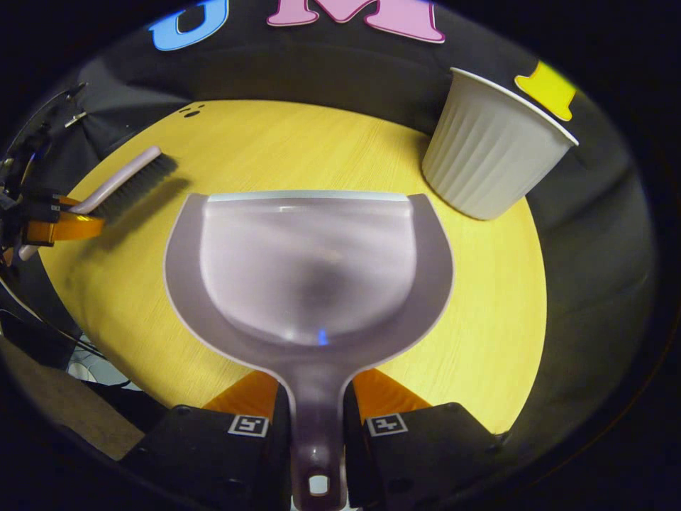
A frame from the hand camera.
Q1. Which is further into the scene, the dustpan @ <308, 270> or the spot at <459, 301>? Don't guess: give "skip" if it isn't shown.
A1. The spot at <459, 301>

Q2. How far off is the spot at <299, 182> from whoever took this picture, in mm?
A2. 293 mm

